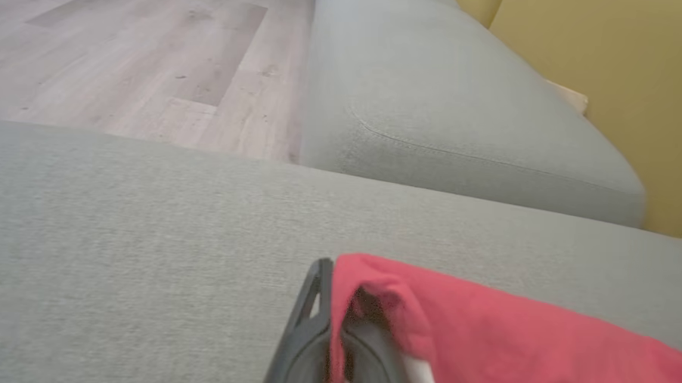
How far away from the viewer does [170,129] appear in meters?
0.97

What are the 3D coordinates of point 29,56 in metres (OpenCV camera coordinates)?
(-0.923, -0.403, 1.091)

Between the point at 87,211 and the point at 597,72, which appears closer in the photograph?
the point at 87,211

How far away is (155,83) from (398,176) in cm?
95.0

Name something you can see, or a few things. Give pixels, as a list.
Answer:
- red cloth (531, 373)

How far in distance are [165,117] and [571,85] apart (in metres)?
1.04

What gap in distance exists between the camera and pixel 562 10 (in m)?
1.04

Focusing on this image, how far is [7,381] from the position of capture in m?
0.14

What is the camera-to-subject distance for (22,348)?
149mm

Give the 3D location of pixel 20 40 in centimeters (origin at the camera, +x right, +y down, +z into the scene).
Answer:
(-100.3, -47.7, 115.5)

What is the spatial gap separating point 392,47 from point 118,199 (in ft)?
2.00

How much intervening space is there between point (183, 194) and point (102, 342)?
122mm

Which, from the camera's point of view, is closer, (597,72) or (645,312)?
(645,312)

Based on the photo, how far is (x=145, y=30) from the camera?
4.754 ft

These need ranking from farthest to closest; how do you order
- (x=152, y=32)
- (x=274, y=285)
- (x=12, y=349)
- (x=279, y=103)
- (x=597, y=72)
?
(x=152, y=32), (x=279, y=103), (x=597, y=72), (x=274, y=285), (x=12, y=349)

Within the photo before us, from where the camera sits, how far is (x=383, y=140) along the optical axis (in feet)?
1.69

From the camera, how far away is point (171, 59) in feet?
4.26

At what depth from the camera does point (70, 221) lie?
0.21 meters
